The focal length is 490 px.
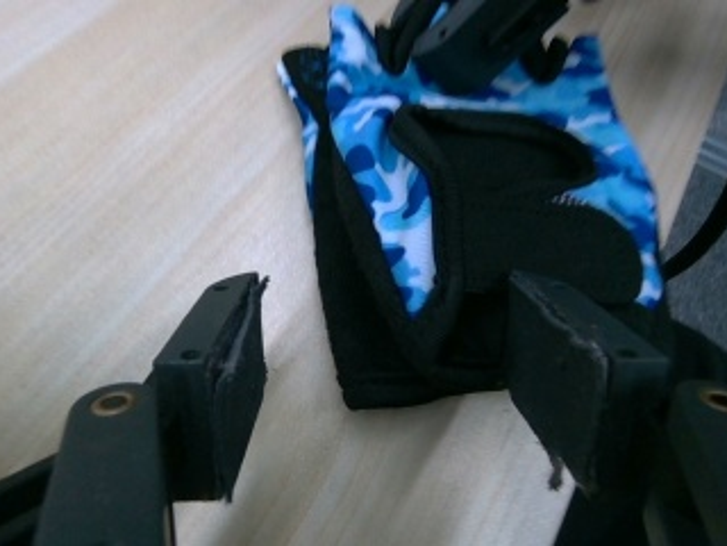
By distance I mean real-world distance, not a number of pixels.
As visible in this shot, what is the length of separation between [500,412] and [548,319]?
0.154 feet

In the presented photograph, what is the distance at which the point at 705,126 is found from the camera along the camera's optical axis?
170 mm

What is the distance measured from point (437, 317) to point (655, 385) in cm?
4.8

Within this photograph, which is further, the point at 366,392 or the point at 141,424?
the point at 366,392

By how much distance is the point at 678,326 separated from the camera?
0.856 feet

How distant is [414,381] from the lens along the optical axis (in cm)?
11.5

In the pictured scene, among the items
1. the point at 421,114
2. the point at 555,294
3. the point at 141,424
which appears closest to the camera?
the point at 141,424

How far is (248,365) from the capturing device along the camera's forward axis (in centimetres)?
8.4

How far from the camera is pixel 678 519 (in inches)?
2.42

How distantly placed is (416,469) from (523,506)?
25mm

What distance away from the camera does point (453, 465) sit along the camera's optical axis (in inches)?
4.45

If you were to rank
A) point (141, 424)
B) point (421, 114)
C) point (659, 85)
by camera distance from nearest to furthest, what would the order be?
point (141, 424)
point (421, 114)
point (659, 85)

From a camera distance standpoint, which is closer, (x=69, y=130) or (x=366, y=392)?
(x=366, y=392)

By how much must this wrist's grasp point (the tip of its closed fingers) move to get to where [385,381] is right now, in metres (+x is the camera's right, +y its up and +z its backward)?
(-0.001, -0.017, 0.000)

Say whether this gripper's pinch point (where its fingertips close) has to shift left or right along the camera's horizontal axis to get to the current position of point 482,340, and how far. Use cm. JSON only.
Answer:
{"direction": "right", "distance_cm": 2.1}

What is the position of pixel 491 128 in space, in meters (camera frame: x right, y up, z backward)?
(0.036, 0.040, -0.140)

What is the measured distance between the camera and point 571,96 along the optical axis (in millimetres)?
156

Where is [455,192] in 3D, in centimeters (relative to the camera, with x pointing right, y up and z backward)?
(2.2, 1.9, -12.0)

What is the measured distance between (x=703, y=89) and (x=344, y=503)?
0.184 m

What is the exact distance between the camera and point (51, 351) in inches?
4.41

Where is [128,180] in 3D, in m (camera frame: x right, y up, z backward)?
(-0.065, 0.026, -0.134)

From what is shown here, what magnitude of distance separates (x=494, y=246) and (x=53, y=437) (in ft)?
0.348

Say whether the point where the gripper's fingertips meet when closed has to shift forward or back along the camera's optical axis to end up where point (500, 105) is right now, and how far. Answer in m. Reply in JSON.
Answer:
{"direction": "forward", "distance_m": 0.038}

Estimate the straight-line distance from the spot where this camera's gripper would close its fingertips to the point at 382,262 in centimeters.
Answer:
1.1

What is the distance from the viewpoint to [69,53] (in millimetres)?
151

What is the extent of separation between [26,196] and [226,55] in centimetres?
7.5

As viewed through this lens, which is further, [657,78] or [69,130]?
[657,78]
